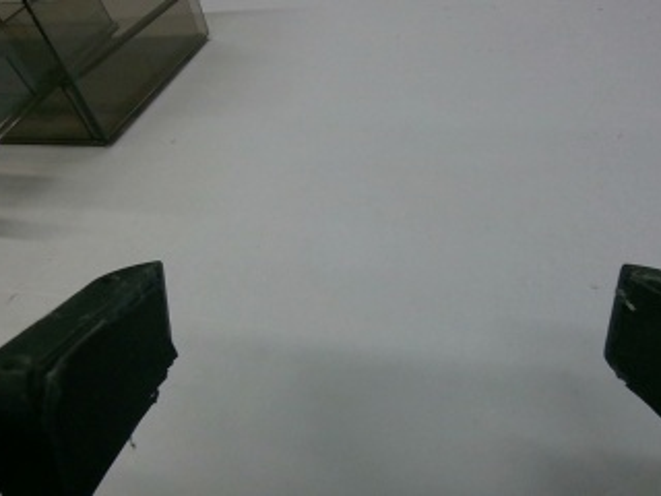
Q1. How far back from the lens is point x=52, y=251?
A1. about 184 millimeters

Q2. How far does the camera sit from point x=273, y=344?
A2. about 139 millimeters

Q3. Point x=118, y=180: less than 420 millimeters from camera? Yes or no?
A3. yes

Q4. Can you see whether point x=459, y=257 or point x=160, y=414 is farther from the camera?
A4. point x=459, y=257

